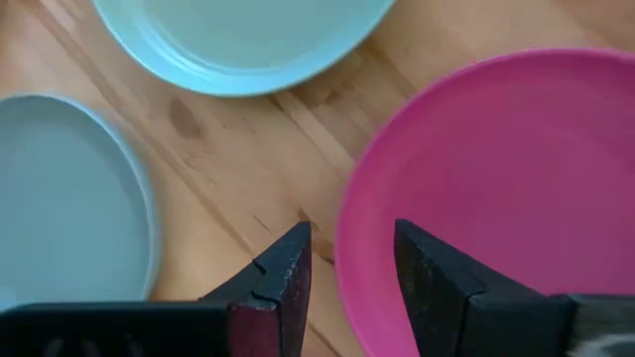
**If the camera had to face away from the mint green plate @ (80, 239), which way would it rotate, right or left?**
Right.

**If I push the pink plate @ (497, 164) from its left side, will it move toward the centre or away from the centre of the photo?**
Away from the centre.

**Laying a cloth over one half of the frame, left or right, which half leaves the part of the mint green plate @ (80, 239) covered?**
Left.

